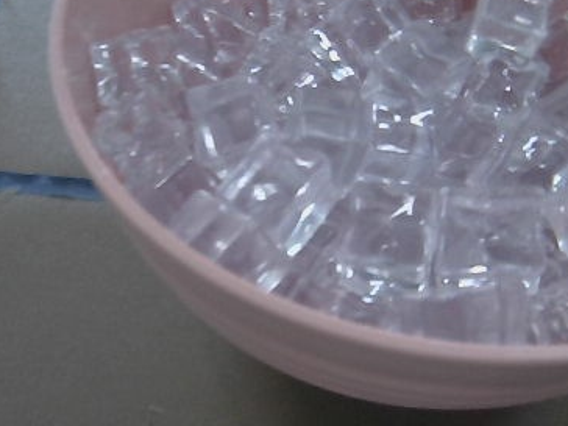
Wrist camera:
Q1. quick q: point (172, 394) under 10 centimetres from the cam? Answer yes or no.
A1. No

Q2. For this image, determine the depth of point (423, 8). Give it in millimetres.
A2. Approximately 258 millimetres

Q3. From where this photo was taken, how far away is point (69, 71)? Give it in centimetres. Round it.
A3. Approximately 18 centimetres

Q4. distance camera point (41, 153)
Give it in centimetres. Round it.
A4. Approximately 29 centimetres

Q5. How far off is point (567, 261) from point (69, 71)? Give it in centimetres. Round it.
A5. Approximately 13 centimetres

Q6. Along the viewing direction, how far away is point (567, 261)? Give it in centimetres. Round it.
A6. Approximately 19 centimetres

